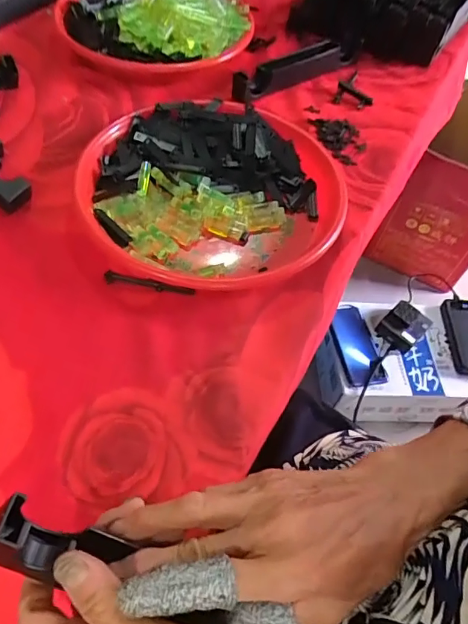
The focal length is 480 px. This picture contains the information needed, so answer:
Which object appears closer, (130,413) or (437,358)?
(130,413)

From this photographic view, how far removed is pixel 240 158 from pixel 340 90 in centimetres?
22.5

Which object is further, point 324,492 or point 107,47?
point 107,47

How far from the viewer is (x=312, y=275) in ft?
1.408

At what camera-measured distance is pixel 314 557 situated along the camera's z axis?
228 mm

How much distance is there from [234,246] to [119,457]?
0.221 metres

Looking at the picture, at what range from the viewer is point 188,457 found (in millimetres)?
332

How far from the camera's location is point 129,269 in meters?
0.403

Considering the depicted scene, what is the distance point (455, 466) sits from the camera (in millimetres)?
303

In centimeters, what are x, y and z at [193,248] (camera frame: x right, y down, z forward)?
(-3.7, -5.7, 44.0)

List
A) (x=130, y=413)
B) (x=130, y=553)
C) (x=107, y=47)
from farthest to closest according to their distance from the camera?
1. (x=107, y=47)
2. (x=130, y=413)
3. (x=130, y=553)

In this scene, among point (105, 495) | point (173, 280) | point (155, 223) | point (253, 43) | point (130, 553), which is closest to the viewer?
point (130, 553)

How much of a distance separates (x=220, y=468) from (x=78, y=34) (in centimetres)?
53.5

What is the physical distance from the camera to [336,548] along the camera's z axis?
23.6 centimetres

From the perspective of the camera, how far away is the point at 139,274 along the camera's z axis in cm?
40.2

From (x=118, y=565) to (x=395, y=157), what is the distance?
1.670 feet

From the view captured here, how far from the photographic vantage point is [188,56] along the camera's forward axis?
593 mm

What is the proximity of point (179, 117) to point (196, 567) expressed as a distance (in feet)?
1.419

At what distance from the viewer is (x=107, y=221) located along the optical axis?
0.430 meters

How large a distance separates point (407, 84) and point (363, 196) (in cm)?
26.6

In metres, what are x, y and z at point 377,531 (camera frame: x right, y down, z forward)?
(0.076, 0.117, 0.255)

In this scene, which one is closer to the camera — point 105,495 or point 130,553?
point 130,553

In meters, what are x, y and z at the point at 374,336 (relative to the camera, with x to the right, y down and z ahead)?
(0.261, 0.047, 0.914)
